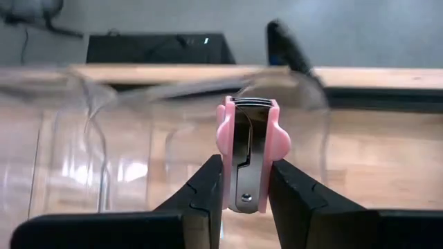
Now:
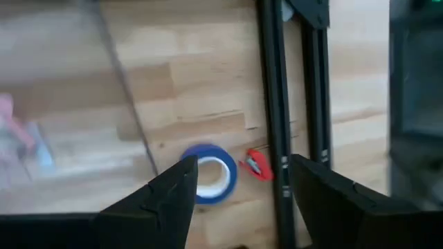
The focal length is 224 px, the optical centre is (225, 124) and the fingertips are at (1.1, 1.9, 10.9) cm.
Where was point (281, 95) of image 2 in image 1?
out of view
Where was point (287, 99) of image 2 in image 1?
out of view
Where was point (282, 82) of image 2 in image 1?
out of view
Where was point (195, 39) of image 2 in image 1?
[377, 151]
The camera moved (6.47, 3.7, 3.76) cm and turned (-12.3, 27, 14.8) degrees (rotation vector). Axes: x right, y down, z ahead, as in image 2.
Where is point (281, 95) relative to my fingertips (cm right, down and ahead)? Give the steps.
Same point in image 1: out of view, so can't triangulate
Depth by eye ≈ 24.5 cm
Right of the camera = (x - centre x) * depth / focal length = (281 - 225) * 24.5 / 224 = 6.1 cm
Down from the camera = (y - centre y) * depth / focal length = (95 - 124) * 24.5 / 224 = -3.2 cm
Offset = (right, down, depth) - fingertips = (6.1, -3.2, 24.5) - (1.1, 1.9, 10.9) = (5.0, -5.1, 13.6) cm
If I closed now, would that point be between the fingertips? no
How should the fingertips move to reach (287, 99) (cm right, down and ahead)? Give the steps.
Same point in image 1: out of view, so can't triangulate
Depth by eye ≈ 24.5 cm
Right of the camera = (x - centre x) * depth / focal length = (287 - 225) * 24.5 / 224 = 6.8 cm
Down from the camera = (y - centre y) * depth / focal length = (99 - 124) * 24.5 / 224 = -2.7 cm
Offset = (right, down, depth) - fingertips = (6.8, -2.7, 24.5) - (1.1, 1.9, 10.9) = (5.7, -4.6, 13.6) cm
If I closed now, would that point be between the fingertips? no
